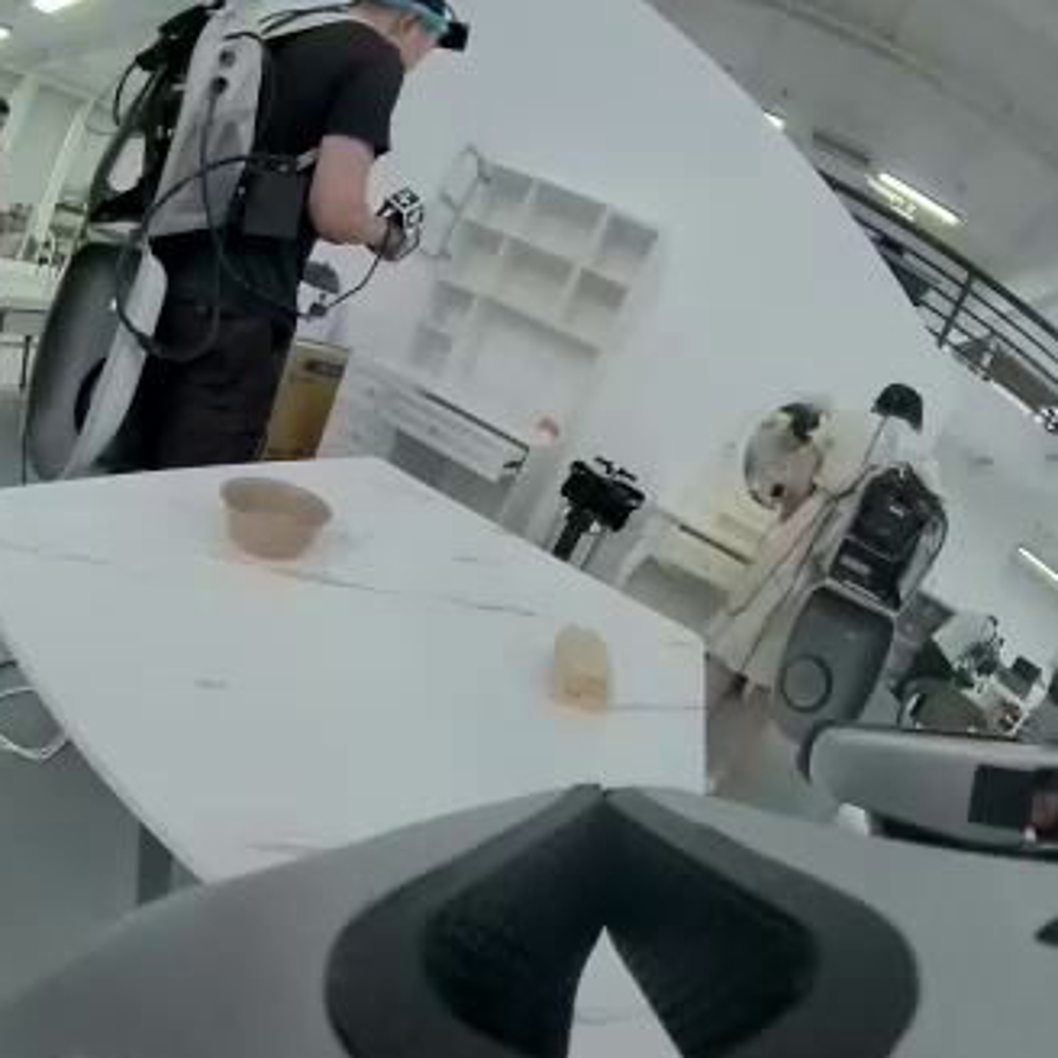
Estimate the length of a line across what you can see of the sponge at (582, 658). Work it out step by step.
True size: about 8.7 cm
Opposite edges: (582, 627), (582, 708)
Size in pixels = 708 - 627 = 81 px
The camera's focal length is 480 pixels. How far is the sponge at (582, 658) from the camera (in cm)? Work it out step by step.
Distance from the camera = focal length * true size / size in pixels = 480 * 8.7 / 81 = 51.6 cm
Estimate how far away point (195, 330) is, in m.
0.656
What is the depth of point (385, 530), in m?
0.626
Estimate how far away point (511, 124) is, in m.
2.050
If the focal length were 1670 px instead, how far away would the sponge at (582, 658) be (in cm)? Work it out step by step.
Distance from the camera = focal length * true size / size in pixels = 1670 * 8.7 / 81 = 179.4 cm
